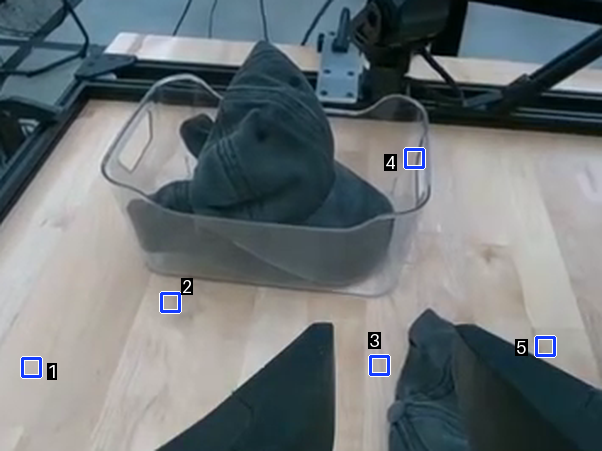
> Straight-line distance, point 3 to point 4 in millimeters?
approx. 269 millimeters
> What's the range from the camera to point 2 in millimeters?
approx. 467 millimeters
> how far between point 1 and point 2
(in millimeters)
approx. 112 millimeters
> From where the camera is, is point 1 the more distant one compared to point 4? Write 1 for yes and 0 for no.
0
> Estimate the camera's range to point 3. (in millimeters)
approx. 421 millimeters
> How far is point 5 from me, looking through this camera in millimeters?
approx. 433 millimeters
